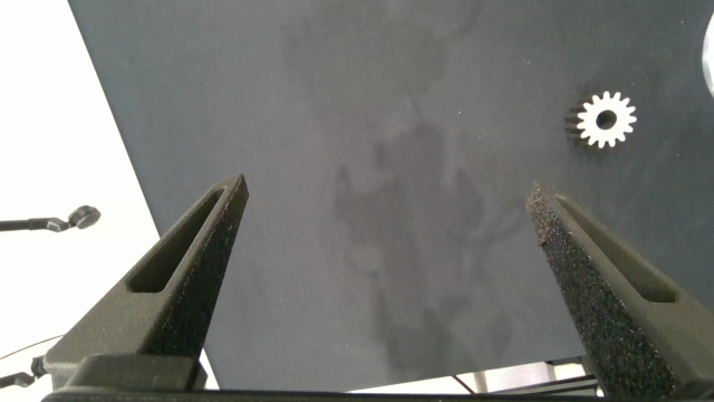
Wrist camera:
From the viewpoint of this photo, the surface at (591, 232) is 4 inches away.
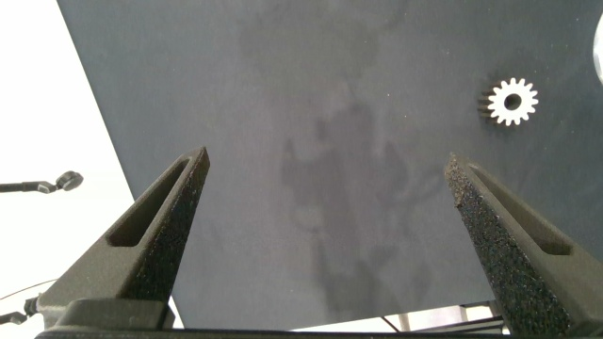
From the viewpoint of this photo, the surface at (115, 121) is 14 inches away.
